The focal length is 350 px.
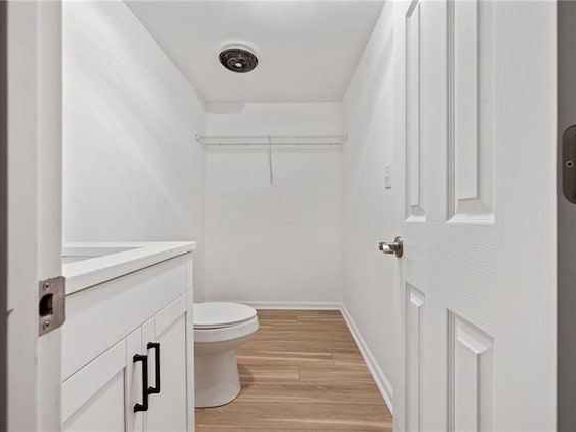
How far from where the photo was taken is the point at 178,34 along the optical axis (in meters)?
2.18

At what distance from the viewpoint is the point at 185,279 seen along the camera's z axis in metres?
1.24

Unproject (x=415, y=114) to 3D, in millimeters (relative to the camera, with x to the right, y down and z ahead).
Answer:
(330, -264, 897)

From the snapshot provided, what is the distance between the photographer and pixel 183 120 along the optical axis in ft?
9.04

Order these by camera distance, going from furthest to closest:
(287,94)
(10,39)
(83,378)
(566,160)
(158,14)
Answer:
1. (287,94)
2. (158,14)
3. (83,378)
4. (566,160)
5. (10,39)

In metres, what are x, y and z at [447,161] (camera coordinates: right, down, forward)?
(0.32, -0.11, 0.70)

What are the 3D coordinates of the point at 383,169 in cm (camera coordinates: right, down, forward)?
(53, -26, 193)

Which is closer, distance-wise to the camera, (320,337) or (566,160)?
(566,160)

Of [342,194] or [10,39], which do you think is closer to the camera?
[10,39]

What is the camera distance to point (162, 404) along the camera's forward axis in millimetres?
996

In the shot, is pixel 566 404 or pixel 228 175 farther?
pixel 228 175

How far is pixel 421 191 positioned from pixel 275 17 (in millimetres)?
1637

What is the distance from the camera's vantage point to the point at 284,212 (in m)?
3.41

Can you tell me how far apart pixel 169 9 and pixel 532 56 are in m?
2.01

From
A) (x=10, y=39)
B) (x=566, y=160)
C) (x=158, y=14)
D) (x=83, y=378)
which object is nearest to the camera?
(x=10, y=39)

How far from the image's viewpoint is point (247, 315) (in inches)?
73.1

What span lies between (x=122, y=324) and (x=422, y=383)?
0.72 meters

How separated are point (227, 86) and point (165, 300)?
7.86 feet

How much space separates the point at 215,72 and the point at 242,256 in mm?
1675

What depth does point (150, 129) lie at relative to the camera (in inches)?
84.7

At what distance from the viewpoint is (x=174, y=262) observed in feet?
3.75

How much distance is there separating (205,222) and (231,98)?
1214mm

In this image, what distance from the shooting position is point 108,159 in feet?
5.48
